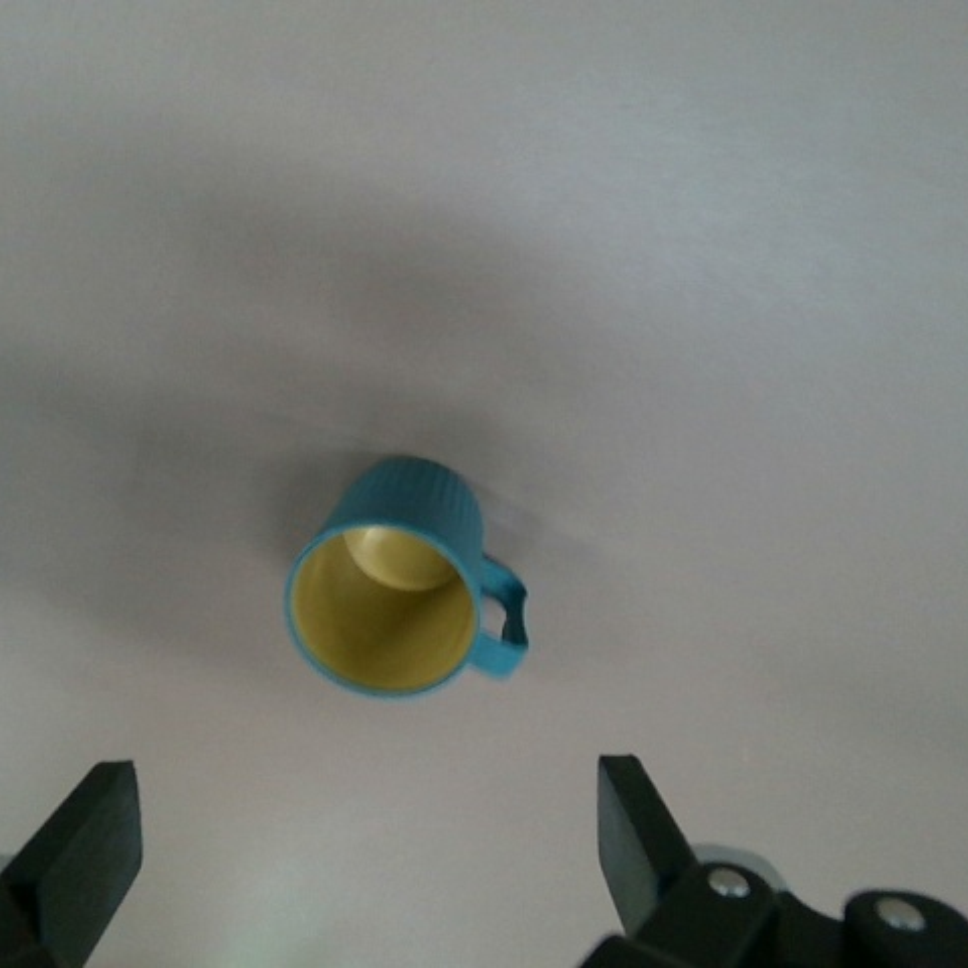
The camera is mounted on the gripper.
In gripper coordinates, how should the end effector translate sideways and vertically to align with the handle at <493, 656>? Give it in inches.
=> Right 1.7 inches, down 1.3 inches.
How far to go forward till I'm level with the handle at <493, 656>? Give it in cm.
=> 16.7 centimetres.
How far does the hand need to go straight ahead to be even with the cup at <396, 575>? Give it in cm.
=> 24.3 centimetres.
